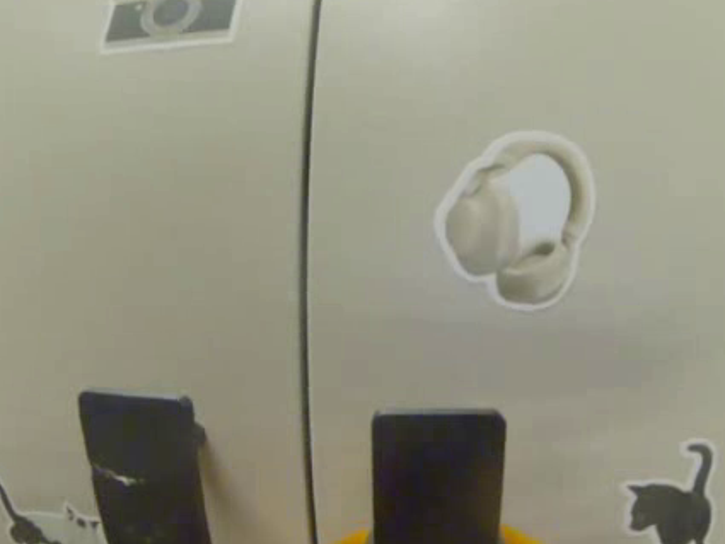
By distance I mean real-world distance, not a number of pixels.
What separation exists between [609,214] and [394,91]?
6.6 centimetres

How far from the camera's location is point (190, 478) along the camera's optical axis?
4.07 inches

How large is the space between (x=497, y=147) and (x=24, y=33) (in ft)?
0.525

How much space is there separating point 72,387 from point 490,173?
0.428ft

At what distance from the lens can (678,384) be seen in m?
0.124

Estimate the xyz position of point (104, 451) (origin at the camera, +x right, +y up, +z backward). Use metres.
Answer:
(-0.057, -0.042, -0.103)

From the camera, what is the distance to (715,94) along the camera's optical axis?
12.6 cm

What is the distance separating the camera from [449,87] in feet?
0.435

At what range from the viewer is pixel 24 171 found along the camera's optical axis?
139mm

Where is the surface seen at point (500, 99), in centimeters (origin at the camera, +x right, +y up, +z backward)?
(3.4, 5.1, -13.1)

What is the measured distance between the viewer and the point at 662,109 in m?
0.128

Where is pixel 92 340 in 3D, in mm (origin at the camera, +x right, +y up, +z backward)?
(-74, -20, -136)

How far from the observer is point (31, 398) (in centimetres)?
13.7

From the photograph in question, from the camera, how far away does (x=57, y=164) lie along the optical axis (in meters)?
0.139

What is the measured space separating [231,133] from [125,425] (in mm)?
85

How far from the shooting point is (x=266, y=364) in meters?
0.133

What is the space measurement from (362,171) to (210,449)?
3.54 inches

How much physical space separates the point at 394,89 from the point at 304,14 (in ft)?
0.124
